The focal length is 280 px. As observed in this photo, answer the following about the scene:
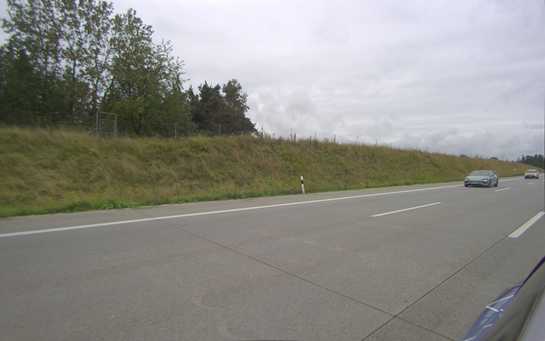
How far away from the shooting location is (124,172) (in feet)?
52.3

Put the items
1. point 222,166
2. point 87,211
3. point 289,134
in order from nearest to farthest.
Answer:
1. point 87,211
2. point 222,166
3. point 289,134

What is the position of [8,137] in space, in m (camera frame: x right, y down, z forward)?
(-13.22, -1.42, 14.31)

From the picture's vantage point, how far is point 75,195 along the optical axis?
1146 cm

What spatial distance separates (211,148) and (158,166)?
4.69 meters

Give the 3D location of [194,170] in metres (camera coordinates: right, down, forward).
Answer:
(-4.90, 0.23, 18.62)

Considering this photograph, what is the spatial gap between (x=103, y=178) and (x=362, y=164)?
1017 inches

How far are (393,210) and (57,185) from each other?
14667mm

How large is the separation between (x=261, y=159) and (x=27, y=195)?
15.1 meters

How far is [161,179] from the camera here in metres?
16.8

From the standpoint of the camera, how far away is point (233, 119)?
45.6 metres

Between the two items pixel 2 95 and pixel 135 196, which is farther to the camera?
pixel 2 95

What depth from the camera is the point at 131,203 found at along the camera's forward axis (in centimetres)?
1146

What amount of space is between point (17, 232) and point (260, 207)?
6.90 metres

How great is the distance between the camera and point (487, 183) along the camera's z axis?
80.2 ft

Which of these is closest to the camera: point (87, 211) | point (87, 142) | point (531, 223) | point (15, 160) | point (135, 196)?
point (531, 223)

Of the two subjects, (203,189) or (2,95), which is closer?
(203,189)

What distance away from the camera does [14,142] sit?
14.4 metres

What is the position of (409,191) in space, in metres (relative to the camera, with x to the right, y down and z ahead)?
(9.20, 1.55, 18.50)

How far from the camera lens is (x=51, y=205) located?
10142 mm

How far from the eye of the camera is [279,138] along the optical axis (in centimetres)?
2751

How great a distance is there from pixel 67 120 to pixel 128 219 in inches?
888

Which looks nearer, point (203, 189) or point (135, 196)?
point (135, 196)
